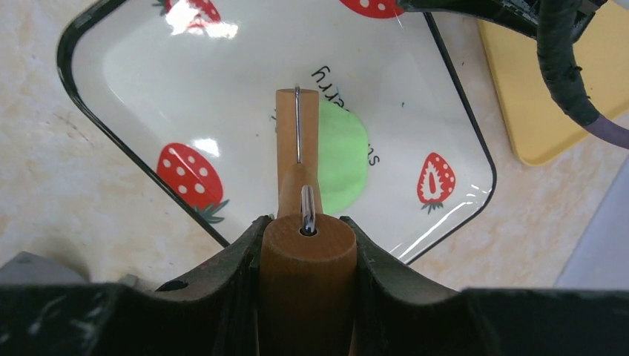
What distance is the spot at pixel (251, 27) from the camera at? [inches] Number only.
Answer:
9.8
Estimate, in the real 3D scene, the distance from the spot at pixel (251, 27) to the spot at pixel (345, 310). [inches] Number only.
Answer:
9.0
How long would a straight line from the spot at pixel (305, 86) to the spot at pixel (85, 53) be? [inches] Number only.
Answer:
6.5
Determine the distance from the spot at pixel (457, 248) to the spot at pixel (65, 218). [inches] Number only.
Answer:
16.2
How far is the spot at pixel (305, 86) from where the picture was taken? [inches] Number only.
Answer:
10.9
